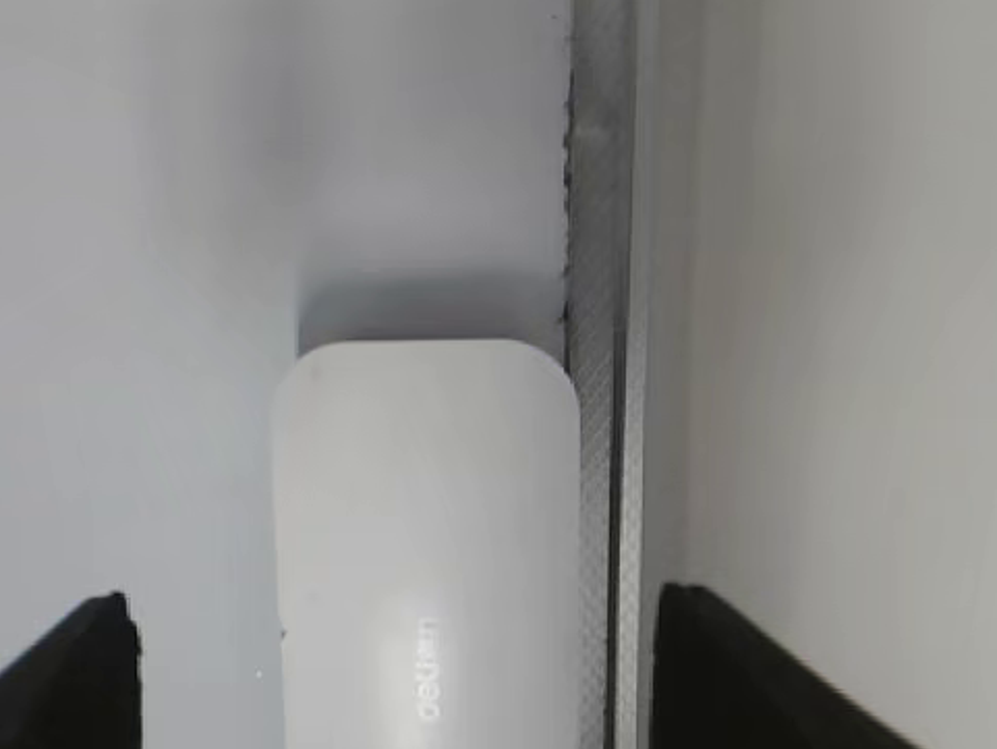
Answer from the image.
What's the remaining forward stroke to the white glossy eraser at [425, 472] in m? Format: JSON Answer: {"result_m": 0.106}
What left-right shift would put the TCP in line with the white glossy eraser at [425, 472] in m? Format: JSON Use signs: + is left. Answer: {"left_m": -0.010}
